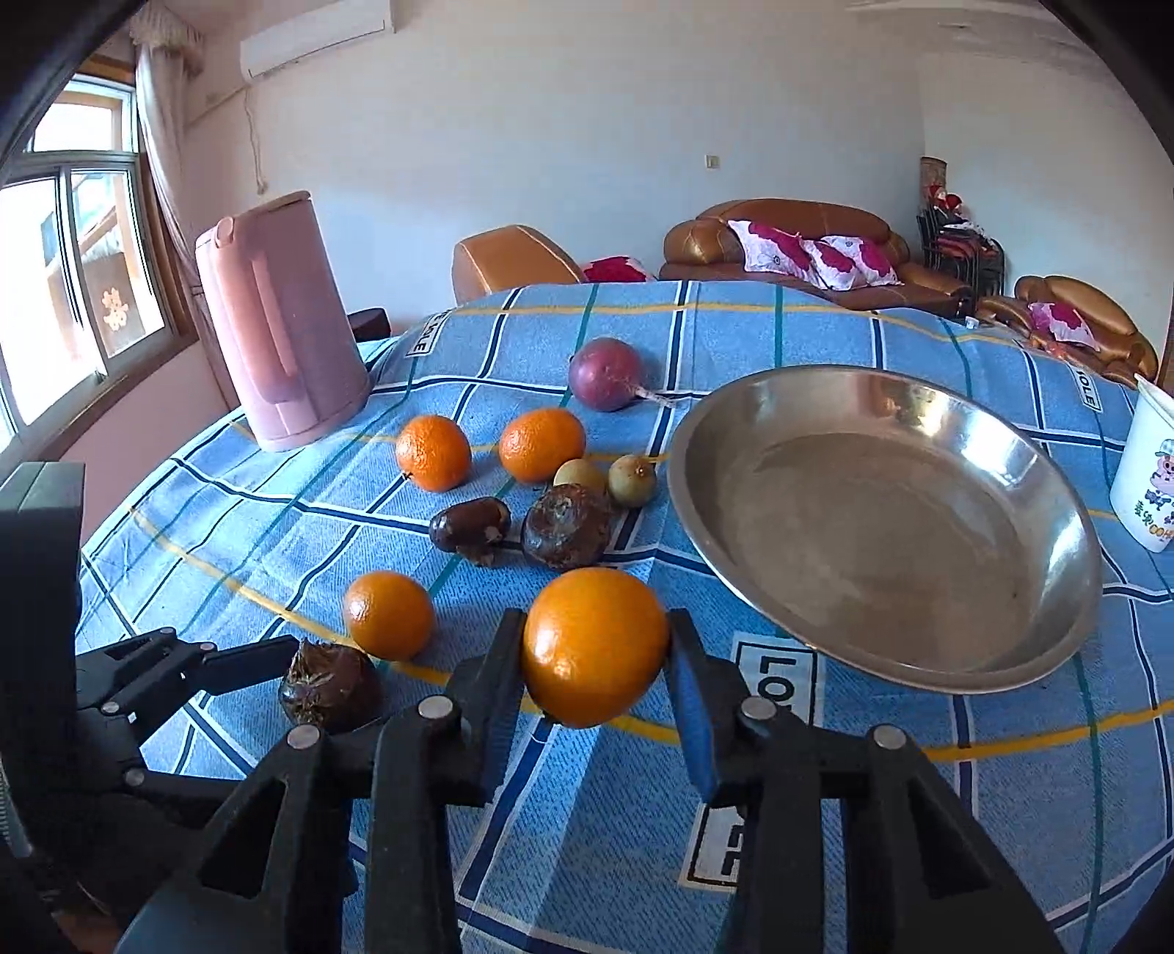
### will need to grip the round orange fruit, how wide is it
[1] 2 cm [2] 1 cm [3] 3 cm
3

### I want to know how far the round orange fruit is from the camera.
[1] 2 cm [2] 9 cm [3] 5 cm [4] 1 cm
2

